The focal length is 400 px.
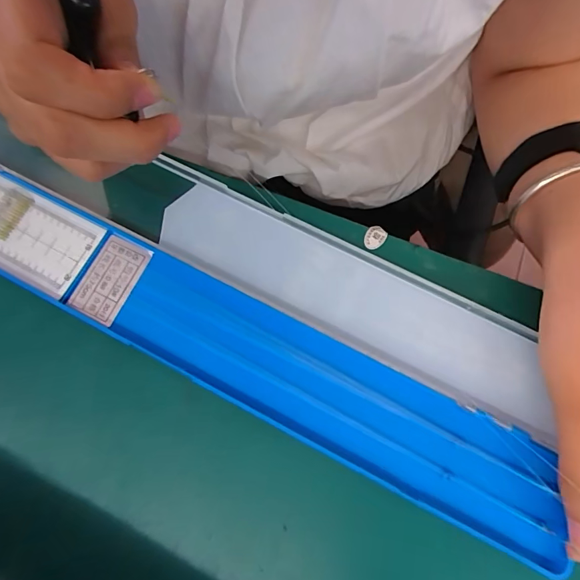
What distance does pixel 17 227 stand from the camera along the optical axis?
239 mm

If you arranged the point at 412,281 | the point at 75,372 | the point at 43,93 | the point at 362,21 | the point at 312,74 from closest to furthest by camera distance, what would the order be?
the point at 43,93 < the point at 362,21 < the point at 312,74 < the point at 412,281 < the point at 75,372

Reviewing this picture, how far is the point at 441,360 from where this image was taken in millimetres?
234

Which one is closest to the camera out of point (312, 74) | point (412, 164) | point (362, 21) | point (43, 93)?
point (43, 93)

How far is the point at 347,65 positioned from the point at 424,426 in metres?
0.197

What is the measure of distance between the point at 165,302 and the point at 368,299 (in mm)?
121

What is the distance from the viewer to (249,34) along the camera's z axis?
0.197 metres

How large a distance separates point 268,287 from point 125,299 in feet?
0.282

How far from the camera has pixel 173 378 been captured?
0.582 meters

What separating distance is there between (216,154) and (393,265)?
0.155 metres

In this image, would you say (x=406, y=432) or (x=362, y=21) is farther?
(x=406, y=432)

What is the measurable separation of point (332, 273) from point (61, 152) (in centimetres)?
15.2

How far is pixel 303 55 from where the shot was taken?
0.670ft

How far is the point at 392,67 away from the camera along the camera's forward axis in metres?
0.212

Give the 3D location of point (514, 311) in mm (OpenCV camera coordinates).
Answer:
(126, 11, 227)

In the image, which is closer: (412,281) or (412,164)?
(412,281)

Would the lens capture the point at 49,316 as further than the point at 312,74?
Yes

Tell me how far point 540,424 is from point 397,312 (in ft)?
0.305

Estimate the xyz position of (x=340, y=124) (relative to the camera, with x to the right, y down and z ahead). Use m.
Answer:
(0.042, -0.138, 0.325)

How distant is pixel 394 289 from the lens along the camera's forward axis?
0.237 metres

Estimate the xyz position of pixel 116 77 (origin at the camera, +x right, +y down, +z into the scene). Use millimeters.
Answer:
(-60, -75, 133)

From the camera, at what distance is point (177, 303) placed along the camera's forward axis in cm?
23.6

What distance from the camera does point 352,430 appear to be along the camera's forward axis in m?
0.220
